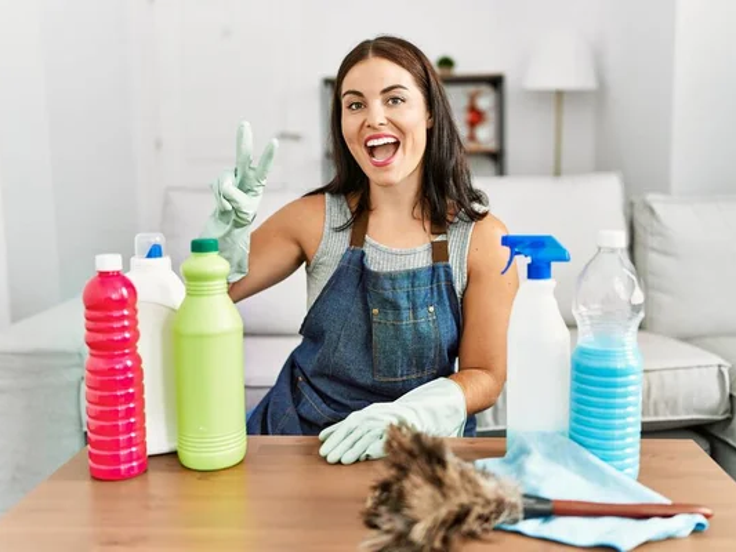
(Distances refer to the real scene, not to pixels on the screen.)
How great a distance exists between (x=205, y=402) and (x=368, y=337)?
42cm

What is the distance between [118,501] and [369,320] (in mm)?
520

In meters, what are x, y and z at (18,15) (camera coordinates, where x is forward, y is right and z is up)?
(2.86, -1.32, 0.98)

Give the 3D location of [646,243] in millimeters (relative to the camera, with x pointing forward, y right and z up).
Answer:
(2331, 855, 99)

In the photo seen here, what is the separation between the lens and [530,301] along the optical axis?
83cm

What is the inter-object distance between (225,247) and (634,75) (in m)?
2.68

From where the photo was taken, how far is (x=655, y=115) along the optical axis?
3.06 meters

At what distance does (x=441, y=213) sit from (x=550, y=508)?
0.60 metres

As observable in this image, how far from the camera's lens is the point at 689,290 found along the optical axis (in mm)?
2249

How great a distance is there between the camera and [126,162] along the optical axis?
379 cm

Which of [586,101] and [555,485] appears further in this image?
[586,101]

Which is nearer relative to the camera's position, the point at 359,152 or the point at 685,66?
the point at 359,152

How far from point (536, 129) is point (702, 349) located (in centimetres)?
216

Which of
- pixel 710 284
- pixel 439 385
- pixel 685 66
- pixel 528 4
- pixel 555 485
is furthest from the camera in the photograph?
pixel 528 4

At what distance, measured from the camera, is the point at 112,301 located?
818mm

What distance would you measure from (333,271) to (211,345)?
455 millimetres

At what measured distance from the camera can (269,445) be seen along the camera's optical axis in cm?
96

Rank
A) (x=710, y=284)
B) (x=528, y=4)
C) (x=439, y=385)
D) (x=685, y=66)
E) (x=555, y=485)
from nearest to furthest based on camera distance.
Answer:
1. (x=555, y=485)
2. (x=439, y=385)
3. (x=710, y=284)
4. (x=685, y=66)
5. (x=528, y=4)

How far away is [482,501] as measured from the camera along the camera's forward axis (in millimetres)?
700

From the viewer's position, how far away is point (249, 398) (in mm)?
1913

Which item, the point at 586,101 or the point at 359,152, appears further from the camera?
the point at 586,101

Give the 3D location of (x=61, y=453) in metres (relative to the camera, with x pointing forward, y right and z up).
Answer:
(1.74, -0.70, -0.41)

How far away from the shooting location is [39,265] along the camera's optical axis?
302cm
